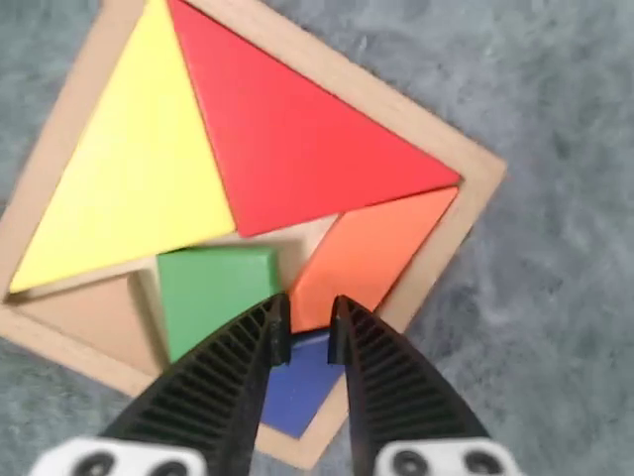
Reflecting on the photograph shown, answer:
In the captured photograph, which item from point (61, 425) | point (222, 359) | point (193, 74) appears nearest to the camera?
point (222, 359)

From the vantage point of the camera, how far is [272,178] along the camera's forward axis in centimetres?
13.1

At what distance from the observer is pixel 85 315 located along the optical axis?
5.44 inches

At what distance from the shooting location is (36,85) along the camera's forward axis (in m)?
0.13

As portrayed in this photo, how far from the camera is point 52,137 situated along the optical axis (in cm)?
12.9

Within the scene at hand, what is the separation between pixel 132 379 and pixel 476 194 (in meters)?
0.12

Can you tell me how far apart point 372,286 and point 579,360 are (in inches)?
3.42

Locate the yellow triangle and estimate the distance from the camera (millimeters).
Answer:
(140, 189), 131 millimeters

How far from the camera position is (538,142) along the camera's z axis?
0.480 feet

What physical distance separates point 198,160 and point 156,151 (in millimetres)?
12

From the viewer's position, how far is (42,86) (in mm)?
128

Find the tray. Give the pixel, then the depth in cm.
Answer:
[465, 212], 14.0 cm

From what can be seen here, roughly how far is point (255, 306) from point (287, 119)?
0.05m

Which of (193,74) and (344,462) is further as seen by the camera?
(344,462)

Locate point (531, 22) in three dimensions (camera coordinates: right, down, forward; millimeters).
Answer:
(63, -67, 138)

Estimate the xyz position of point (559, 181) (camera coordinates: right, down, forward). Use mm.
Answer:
(77, -19, 150)

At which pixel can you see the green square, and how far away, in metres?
[209, 292], 0.134 metres

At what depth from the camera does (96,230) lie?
0.13m

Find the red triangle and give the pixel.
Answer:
(298,139)

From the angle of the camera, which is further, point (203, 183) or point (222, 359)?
point (203, 183)

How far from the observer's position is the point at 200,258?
0.435 feet
